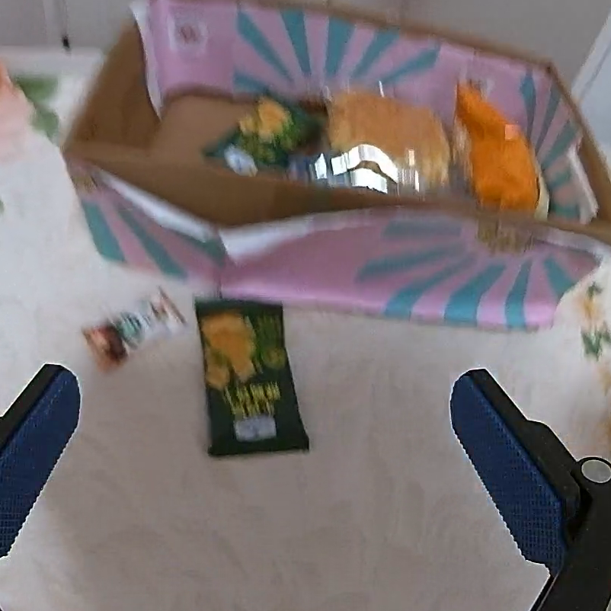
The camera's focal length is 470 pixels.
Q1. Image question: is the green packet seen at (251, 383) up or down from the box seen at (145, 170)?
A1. down

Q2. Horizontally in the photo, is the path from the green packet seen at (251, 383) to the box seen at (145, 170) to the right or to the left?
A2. left

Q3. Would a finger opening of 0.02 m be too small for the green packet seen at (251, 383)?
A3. yes

